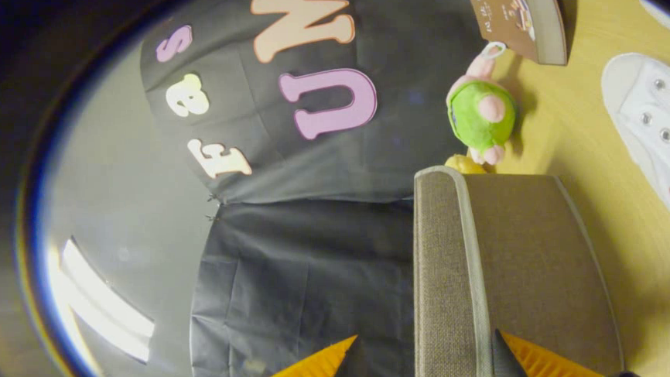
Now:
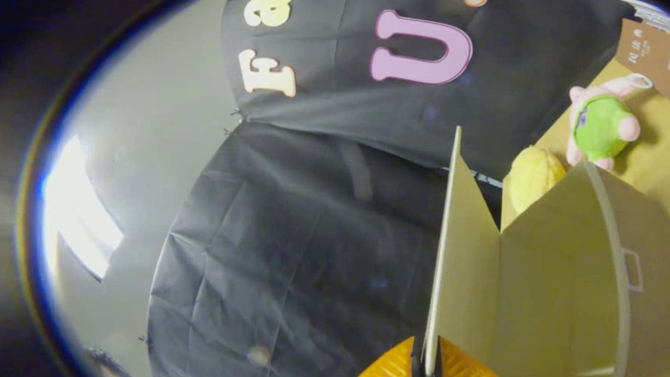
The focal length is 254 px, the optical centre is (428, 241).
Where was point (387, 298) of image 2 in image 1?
[386, 331]
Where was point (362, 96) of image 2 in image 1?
[306, 157]
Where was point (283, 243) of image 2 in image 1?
[284, 304]
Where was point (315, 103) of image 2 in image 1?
[272, 174]
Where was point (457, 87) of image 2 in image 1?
[380, 121]
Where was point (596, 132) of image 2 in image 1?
[468, 126]
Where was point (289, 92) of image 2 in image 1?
[246, 170]
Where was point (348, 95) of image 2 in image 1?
[295, 159]
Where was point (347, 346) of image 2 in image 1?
out of view
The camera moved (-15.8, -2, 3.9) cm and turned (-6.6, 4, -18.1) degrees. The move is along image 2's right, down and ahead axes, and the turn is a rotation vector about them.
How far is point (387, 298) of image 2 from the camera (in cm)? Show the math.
Match in image 1: (386, 331)
Lens distortion: too large to triangulate
Depth ~ 77.7 cm
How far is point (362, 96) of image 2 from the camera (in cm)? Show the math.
Match in image 1: (306, 157)
Lens distortion: too large to triangulate
Depth ~ 77.1 cm
